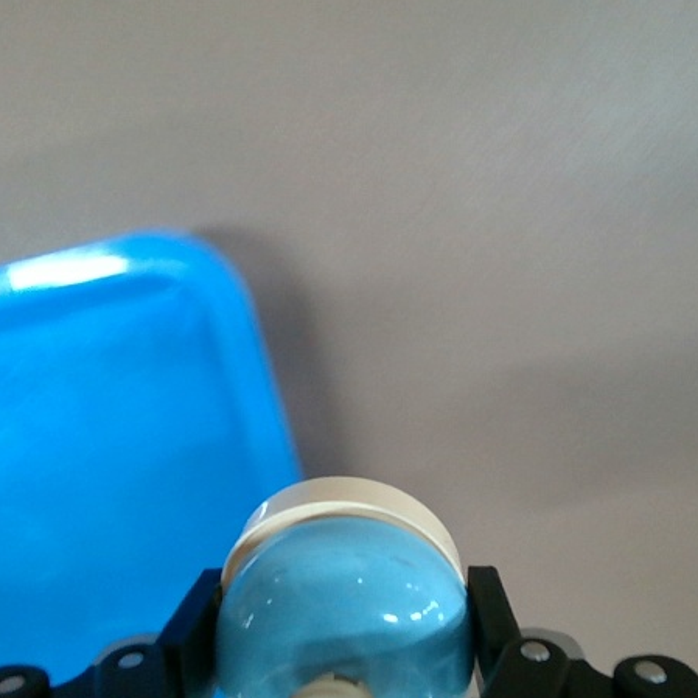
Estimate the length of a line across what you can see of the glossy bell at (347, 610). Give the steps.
Real span ≈ 5.3 cm
Endpoints: (219, 610), (468, 610)
Span in pixels = 468 - 219 = 249 px
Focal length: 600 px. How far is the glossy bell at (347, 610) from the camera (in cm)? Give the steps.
Distance = focal length · real span / span in pixels = 600 · 5.3 / 249 = 12.8 cm
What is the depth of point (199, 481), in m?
0.271
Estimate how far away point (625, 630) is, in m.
0.290
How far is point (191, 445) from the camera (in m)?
0.267
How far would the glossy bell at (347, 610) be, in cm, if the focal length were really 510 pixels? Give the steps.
Distance = focal length · real span / span in pixels = 510 · 5.3 / 249 = 10.9 cm
